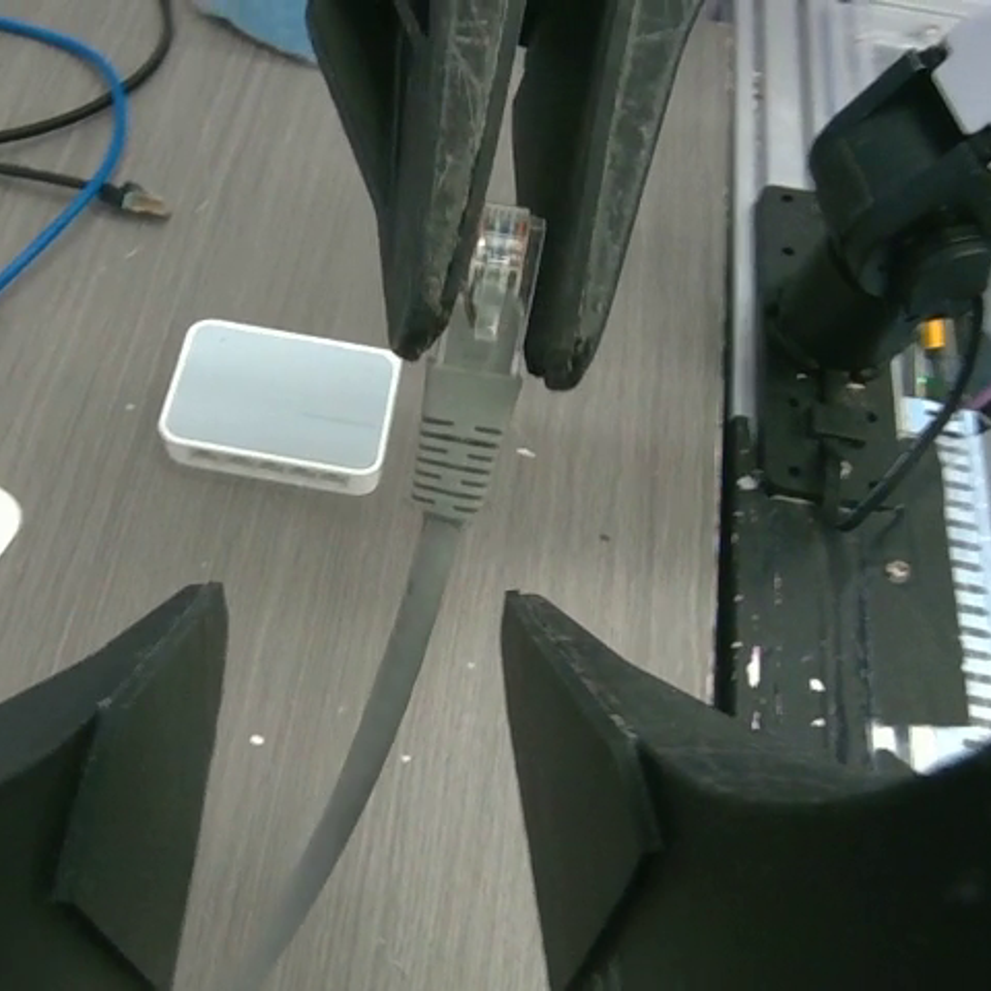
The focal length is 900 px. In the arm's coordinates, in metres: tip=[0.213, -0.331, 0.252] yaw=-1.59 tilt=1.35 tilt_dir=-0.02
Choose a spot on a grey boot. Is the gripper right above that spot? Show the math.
Grey boot: at (463, 430)
Spot straight below the gripper: (341, 813)
Error right in the image ≈ 0.014 m
Error up in the image ≈ 0.013 m
Image right, in the arm's axes = (cos(yaw), sin(yaw)) = (cos(-1.59), sin(-1.59)) = (-0.019, -1.000)
Image up, in the arm's axes = (-sin(yaw), cos(yaw)) = (1.000, -0.019)
Move = error right × image right + error up × image up = 0.014 × (-0.019, -1.000) + 0.013 × (1.000, -0.019) = (0.013, -0.014) m
Target = tip + move = (0.213, -0.331) + (0.013, -0.014) = (0.226, -0.345) m
Distance to move = √(0.013² + (-0.014)²) = 0.019 m
Lined up (within 0.02 m)? 0.019 < 0.02, so yes
